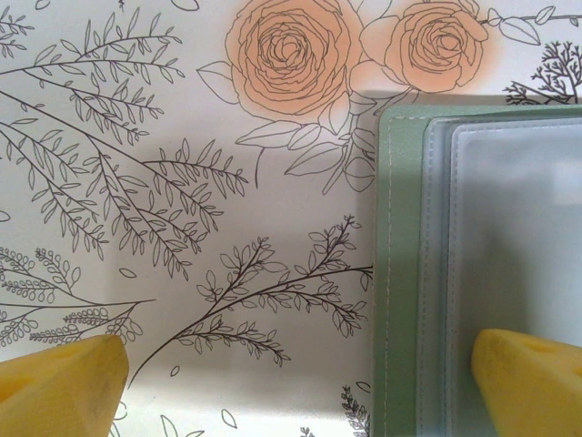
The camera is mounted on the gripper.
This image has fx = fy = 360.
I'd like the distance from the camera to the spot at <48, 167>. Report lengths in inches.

~4.4 in

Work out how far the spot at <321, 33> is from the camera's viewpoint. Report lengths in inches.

~4.0 in

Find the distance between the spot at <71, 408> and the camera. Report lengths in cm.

~7.3 cm

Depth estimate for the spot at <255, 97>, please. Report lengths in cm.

~10.5 cm

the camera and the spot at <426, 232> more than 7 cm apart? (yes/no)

yes

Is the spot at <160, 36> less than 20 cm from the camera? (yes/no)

yes

